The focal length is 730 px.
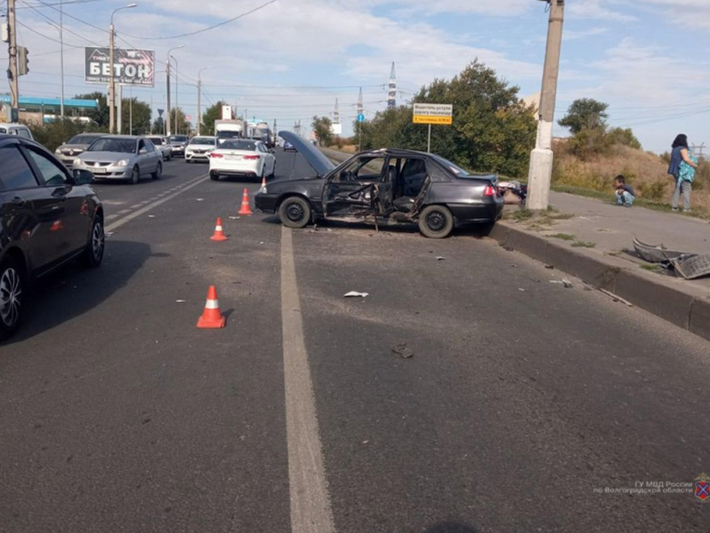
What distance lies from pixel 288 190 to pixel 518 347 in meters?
8.05

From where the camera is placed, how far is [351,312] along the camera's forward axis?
7387 millimetres

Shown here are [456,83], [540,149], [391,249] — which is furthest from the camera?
[456,83]

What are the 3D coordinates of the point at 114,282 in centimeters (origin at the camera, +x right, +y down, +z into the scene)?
(-280, 18, 849)

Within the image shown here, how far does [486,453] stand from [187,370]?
2.37 meters

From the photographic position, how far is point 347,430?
14.6 ft

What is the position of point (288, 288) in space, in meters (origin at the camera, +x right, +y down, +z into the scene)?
(-0.76, 0.25, 8.43)

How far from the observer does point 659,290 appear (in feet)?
25.6

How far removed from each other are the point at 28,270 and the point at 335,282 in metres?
3.58

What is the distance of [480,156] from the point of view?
38744mm

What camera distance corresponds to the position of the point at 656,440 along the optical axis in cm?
448

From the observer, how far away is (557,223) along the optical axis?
13447 millimetres

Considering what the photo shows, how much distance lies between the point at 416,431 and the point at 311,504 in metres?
1.08

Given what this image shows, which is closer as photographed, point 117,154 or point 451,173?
point 451,173

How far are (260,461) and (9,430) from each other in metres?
1.56

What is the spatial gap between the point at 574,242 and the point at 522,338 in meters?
4.92

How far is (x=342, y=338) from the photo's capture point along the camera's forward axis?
639 cm

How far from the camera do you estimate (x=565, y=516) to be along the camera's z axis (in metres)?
3.54

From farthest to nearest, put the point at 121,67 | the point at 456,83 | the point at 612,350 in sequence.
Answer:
the point at 121,67 → the point at 456,83 → the point at 612,350

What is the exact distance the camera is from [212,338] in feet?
20.6

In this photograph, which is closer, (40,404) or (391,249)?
(40,404)

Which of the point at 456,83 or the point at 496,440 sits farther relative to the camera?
the point at 456,83

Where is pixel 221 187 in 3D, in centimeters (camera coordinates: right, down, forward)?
(-425, -253, 2337)
